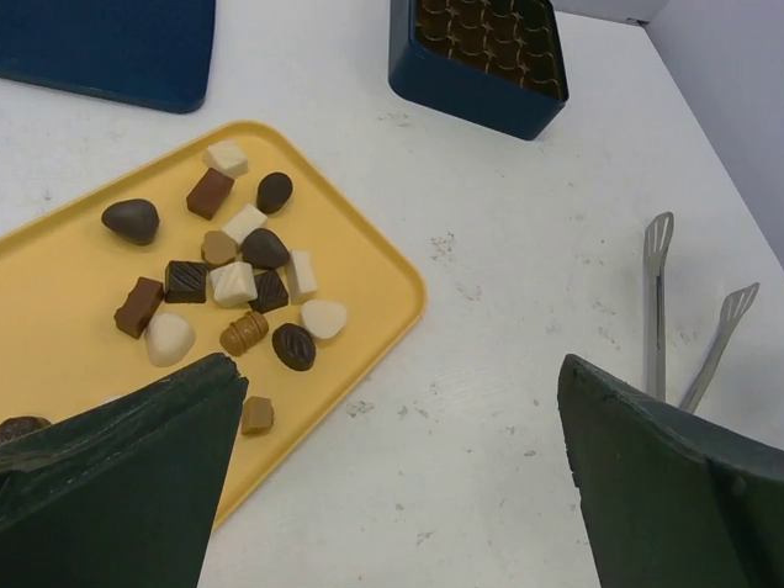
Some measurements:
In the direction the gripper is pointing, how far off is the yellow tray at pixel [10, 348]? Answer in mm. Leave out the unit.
93
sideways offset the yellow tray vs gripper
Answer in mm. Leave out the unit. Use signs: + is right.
-234
